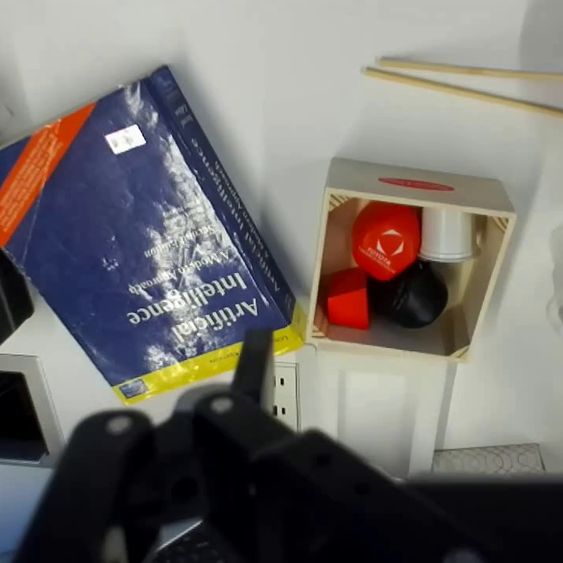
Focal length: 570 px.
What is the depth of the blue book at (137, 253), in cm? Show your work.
Actual size ≈ 17.9 cm
Endpoints: (47, 303), (239, 197)
Size in the image = √((239 − 47)² + (303 − 197)²) = 219 px
Distance = focal length × actual size / size in the image = 570 × 17.9 / 219 = 46.6 cm
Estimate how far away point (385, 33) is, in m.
0.387
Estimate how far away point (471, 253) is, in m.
0.430
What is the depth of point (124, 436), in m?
0.103
